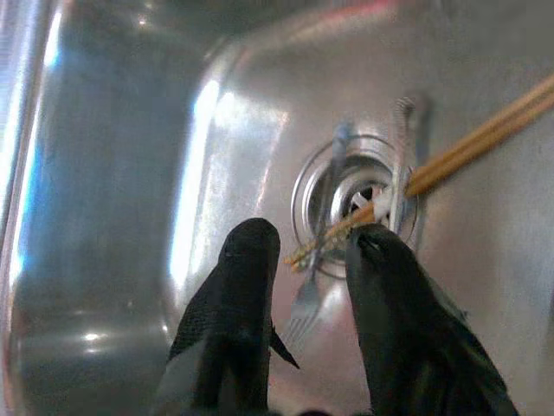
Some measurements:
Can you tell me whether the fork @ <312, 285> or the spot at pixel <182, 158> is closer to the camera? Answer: The fork @ <312, 285>.
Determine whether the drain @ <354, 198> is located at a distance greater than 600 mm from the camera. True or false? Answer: False.
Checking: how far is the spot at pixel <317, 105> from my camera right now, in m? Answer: 0.295 m.
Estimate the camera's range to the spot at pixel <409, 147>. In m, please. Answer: 0.243 m.
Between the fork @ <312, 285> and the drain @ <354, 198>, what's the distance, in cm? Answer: 7.6 cm.
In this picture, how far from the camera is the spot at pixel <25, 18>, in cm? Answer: 30.7 cm.
